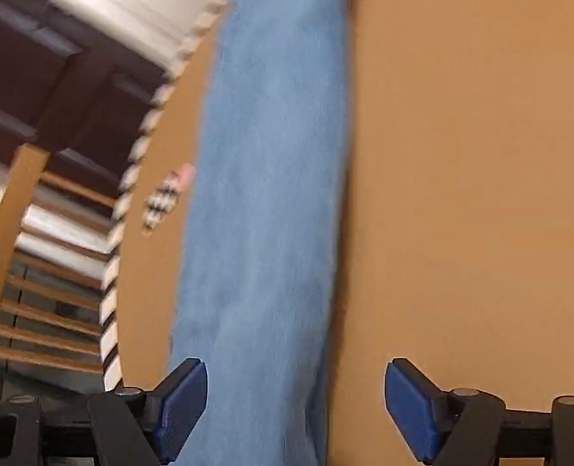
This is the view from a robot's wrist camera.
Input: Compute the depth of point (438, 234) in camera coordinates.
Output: 22.4 centimeters
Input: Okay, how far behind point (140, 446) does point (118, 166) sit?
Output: 200.2 centimeters
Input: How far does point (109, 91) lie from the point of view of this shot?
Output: 183.0 centimeters
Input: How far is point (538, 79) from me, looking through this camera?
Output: 21.1 centimeters
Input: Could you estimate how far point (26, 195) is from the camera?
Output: 78.3 centimeters
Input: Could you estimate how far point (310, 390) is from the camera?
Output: 23.0 centimeters
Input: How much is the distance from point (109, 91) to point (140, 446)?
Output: 199.8 centimeters
